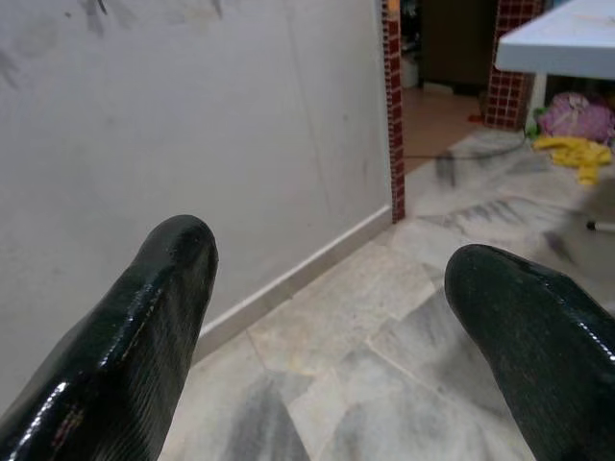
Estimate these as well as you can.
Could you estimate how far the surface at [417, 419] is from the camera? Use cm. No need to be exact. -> It's roughly 88cm from the lens.
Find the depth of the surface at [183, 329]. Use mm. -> Roughly 79mm.
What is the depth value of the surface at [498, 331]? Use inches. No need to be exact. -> Its depth is about 3in.
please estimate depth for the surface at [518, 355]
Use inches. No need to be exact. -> It's roughly 3in from the lens.
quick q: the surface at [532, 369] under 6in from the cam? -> yes
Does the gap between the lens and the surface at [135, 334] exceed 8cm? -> no
